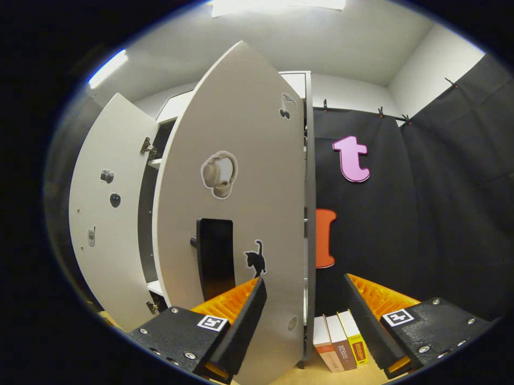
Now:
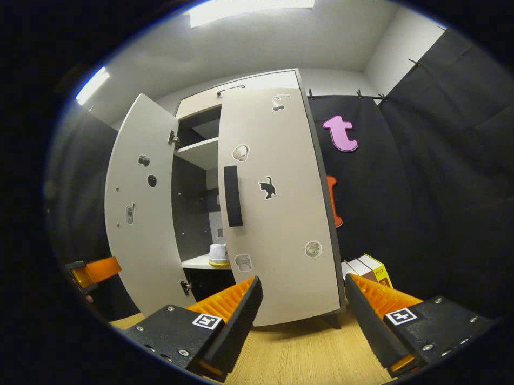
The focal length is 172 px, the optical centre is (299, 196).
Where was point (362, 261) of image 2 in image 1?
[341, 318]
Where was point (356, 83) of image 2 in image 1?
[378, 99]
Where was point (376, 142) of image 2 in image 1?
[391, 174]
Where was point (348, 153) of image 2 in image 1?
[357, 184]
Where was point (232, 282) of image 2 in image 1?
hidden
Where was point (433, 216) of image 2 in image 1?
[435, 268]
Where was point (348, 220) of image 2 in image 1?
[341, 262]
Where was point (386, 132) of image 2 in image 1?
[404, 162]
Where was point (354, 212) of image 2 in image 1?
[350, 254]
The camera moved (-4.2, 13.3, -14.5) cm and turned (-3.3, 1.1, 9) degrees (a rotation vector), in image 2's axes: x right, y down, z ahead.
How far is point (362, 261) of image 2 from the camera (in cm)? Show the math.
Match in image 1: (341, 318)
Lens distortion: too large to triangulate
Depth ≈ 57.5 cm
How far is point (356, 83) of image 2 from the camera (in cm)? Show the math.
Match in image 1: (378, 99)
Lens distortion: too large to triangulate
Depth ≈ 156.5 cm
